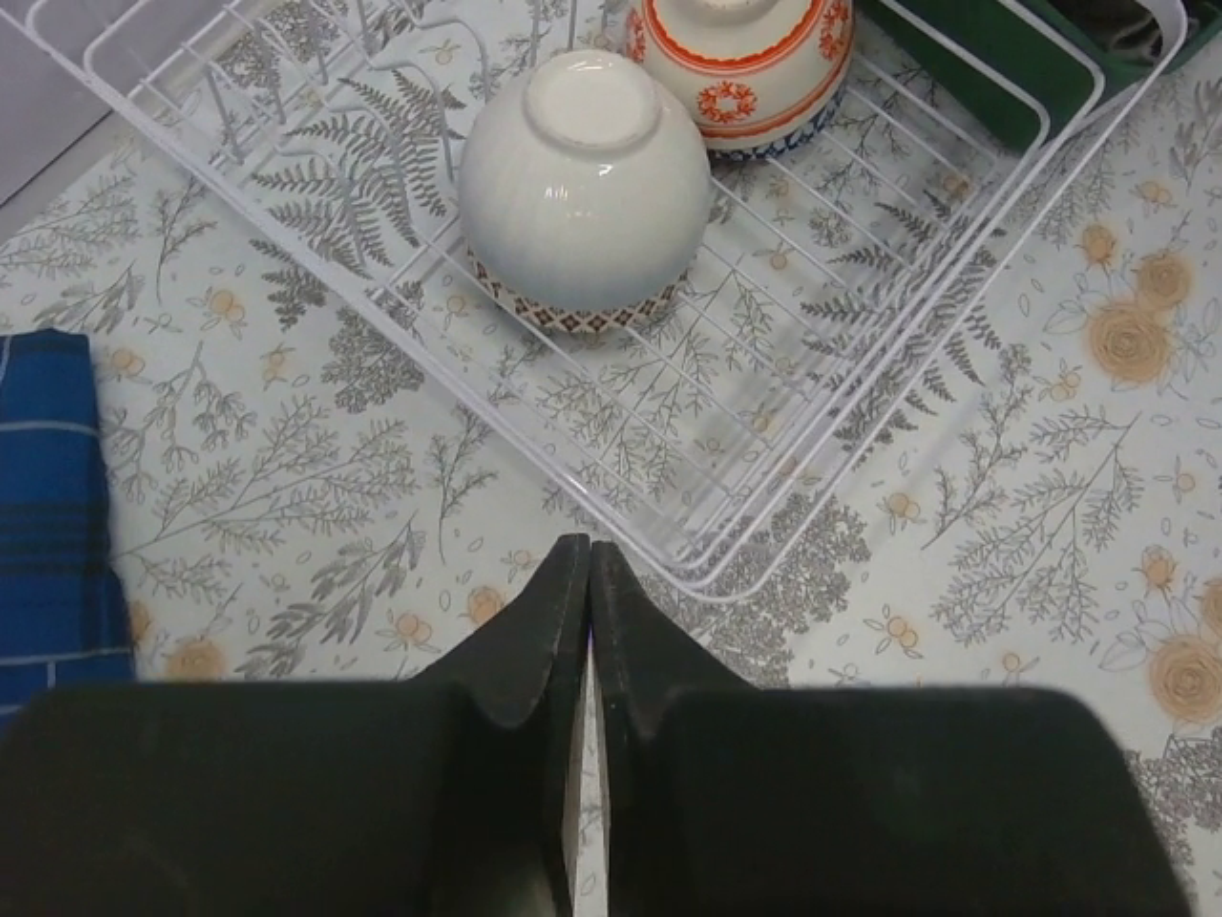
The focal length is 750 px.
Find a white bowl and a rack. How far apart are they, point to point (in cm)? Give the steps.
White bowl: pixel (583, 180), depth ≈ 29.7 cm
Rack: pixel (707, 428), depth ≈ 38.0 cm
Offset in the image plane ≈ 11.3 cm
Depth offset = 38.0 − 29.7 = 8.3 cm
Straight-line distance = √(offset in the image plane² + depth offset²) = √(11.3² + 8.3²) = 14.0 cm
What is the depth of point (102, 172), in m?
0.397
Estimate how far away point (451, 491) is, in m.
0.373
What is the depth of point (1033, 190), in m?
0.403
